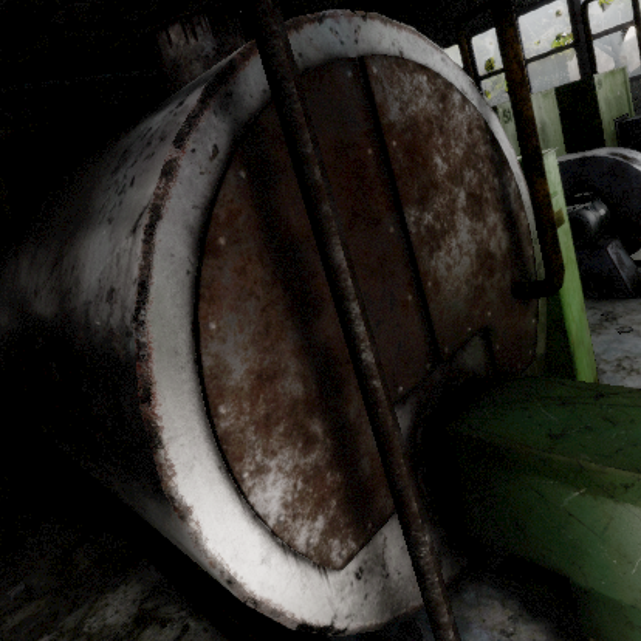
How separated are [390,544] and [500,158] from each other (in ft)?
9.16

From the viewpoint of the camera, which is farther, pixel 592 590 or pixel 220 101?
pixel 592 590

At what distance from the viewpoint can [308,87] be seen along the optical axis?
2.42 m

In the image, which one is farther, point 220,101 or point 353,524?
point 353,524

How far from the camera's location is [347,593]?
2794 mm

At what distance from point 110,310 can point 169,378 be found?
1.37ft

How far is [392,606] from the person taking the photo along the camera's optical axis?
3.05 meters

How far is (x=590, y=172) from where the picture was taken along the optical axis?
708cm

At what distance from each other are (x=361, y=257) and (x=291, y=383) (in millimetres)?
803

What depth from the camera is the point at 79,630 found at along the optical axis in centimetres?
417

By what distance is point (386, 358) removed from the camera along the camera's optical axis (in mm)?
2893

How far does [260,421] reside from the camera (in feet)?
7.57

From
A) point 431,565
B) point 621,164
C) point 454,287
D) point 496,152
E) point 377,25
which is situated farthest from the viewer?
point 621,164

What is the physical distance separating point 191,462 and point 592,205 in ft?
22.1

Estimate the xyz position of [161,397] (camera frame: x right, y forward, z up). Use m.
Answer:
(-0.65, 2.02, -0.30)

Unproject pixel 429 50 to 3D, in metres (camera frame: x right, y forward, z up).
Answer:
(0.72, 3.18, 1.81)

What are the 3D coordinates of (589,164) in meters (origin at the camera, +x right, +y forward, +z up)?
(3.80, 7.05, 2.25)

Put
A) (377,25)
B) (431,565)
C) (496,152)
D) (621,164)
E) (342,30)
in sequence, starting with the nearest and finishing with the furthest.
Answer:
(431,565), (342,30), (377,25), (496,152), (621,164)

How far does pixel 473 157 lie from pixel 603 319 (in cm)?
419

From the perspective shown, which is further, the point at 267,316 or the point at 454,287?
the point at 454,287

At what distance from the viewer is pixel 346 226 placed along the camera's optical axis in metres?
2.64

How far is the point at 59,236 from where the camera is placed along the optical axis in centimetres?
295

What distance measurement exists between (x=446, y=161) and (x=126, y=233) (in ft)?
7.11
